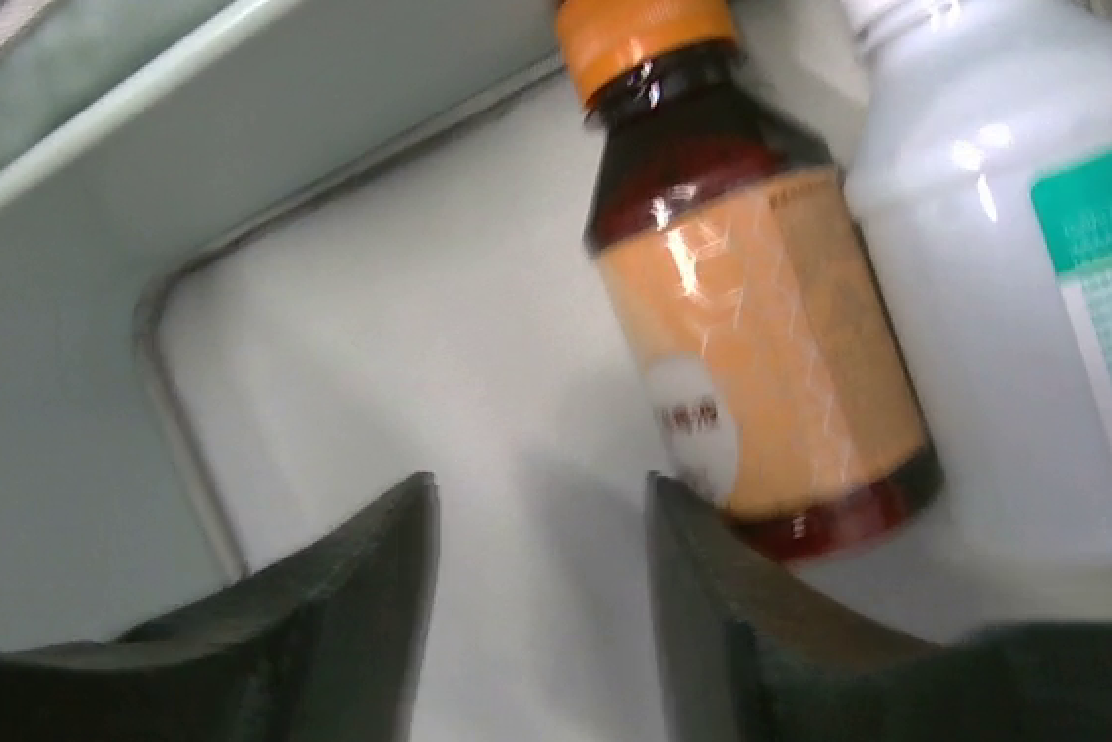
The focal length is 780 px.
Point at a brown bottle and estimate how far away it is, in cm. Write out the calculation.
Pixel: (722, 239)
Edges: (614, 302), (845, 209)
Apparent span = √((845 − 614)² + (302 − 209)²) = 249 px
Physical span ≈ 3.9 cm
Depth = focal length × physical span / apparent span = 780 × 3.9 / 249 = 12.2 cm
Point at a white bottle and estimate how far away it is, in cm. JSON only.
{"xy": [1024, 121], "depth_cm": 9.8}
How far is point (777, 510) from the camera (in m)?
0.123
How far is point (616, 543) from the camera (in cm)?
18.3
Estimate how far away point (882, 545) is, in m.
0.160
